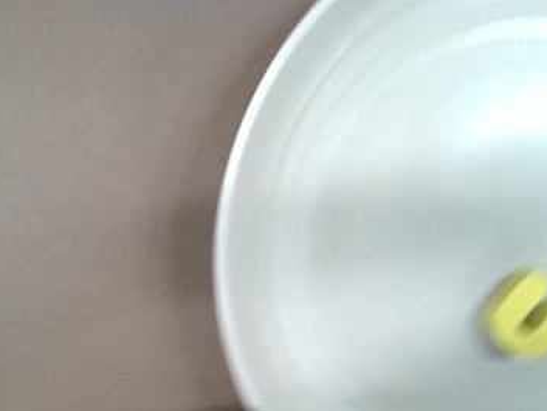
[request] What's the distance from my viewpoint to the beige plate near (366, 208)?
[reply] The beige plate near (366, 208) sits about 18.9 cm away.
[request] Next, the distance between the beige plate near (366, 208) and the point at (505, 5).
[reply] Roughly 7.1 cm in a straight line.
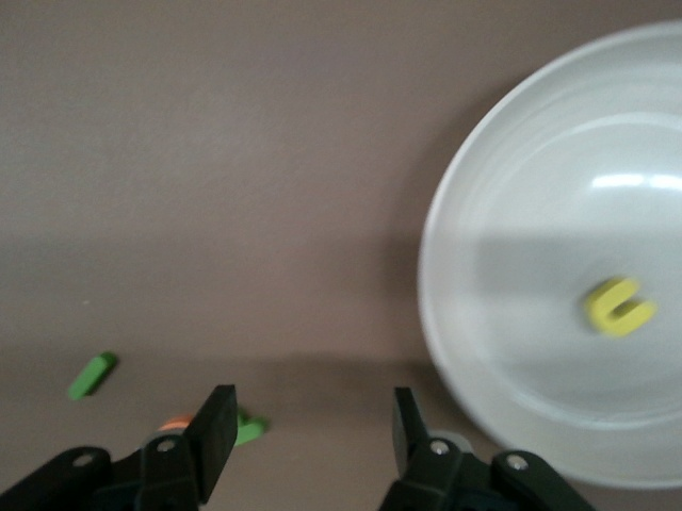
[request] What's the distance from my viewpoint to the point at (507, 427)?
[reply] The point at (507, 427) sits about 19.5 cm away.
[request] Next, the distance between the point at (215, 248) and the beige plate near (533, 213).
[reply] Roughly 15.9 cm in a straight line.
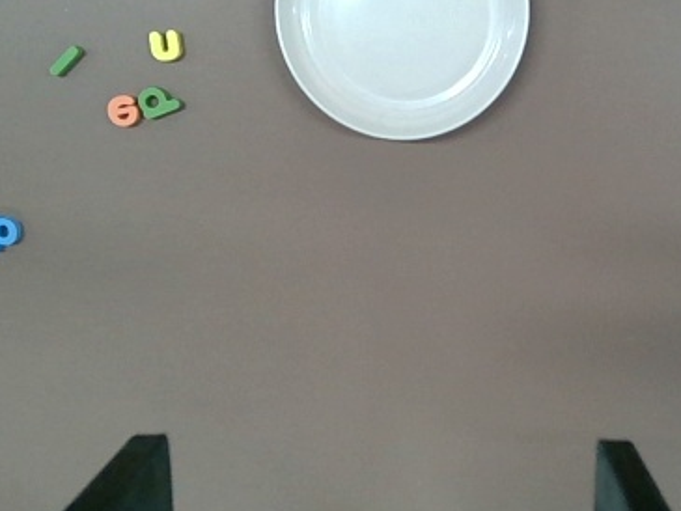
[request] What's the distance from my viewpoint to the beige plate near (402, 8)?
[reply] The beige plate near (402, 8) sits about 56.6 cm away.
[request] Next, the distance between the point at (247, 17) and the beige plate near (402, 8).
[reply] Roughly 12.8 cm in a straight line.
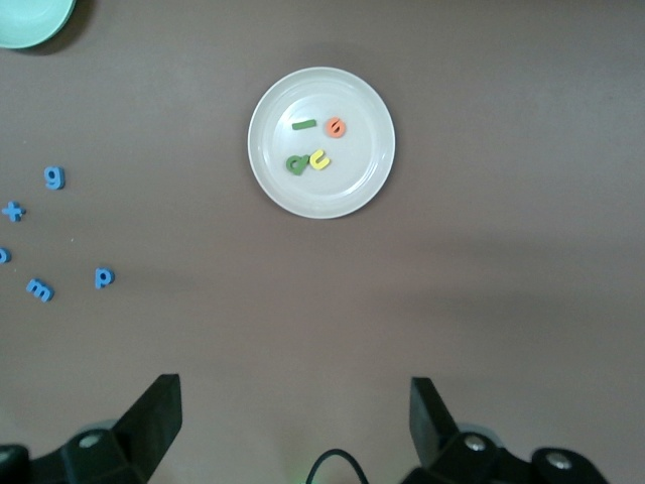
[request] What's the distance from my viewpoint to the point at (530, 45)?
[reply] The point at (530, 45) sits about 50.3 cm away.
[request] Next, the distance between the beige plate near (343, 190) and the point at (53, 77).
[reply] Roughly 44.2 cm in a straight line.
